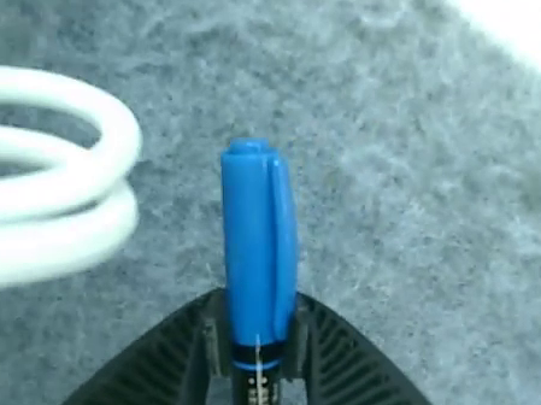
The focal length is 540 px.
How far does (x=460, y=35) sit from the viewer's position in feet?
0.450

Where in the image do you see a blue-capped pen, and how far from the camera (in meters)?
(259, 234), 0.112 meters

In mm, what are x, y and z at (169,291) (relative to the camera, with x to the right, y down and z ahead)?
(-27, 24, 147)

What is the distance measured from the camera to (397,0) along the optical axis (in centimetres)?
13.6

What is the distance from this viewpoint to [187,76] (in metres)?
0.139

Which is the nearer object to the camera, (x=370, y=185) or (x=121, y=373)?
(x=121, y=373)

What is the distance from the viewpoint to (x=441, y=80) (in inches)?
5.46

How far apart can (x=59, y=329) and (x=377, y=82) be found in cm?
10.7

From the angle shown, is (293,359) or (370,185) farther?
(370,185)

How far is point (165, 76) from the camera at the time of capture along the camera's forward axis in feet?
0.455

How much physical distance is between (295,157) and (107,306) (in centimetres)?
6.5

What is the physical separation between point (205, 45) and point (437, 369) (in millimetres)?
107

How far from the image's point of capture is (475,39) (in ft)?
0.450

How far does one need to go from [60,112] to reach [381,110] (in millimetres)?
82

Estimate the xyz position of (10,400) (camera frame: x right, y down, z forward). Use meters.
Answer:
(-0.072, 0.055, 0.152)

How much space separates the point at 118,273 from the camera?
0.146 metres

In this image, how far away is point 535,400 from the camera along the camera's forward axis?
15.0cm

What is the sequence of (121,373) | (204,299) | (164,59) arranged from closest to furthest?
1. (121,373)
2. (204,299)
3. (164,59)
